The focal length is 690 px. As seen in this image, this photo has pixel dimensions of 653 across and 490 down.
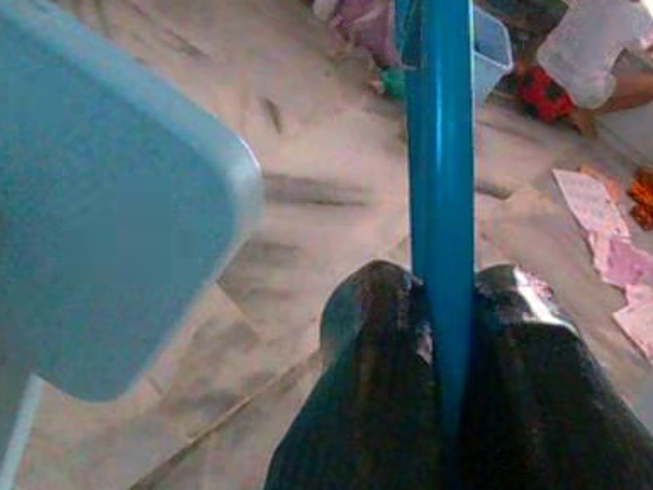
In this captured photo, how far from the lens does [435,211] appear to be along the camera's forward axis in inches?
3.22

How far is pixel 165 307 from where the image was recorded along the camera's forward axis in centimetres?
33.8

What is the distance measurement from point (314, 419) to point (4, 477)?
47.1 cm

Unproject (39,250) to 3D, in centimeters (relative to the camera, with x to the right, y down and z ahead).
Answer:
(-14.1, 0.3, 34.9)

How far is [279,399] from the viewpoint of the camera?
3.278ft

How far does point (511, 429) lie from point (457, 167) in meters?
0.032

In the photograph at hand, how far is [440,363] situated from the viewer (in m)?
0.076

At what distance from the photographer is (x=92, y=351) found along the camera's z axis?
1.216 ft

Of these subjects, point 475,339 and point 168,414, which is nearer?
point 475,339

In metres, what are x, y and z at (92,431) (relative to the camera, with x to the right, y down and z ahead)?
(-0.295, 0.237, 0.882)

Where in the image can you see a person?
(609, 21)

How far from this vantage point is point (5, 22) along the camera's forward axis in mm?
307

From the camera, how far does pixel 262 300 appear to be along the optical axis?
1103 millimetres

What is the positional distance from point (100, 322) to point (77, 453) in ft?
1.902

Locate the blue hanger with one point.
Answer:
[431,105]

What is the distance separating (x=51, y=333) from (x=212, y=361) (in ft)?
2.097

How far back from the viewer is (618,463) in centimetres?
6.0

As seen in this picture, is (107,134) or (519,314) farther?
(107,134)

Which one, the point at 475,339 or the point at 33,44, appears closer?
the point at 475,339
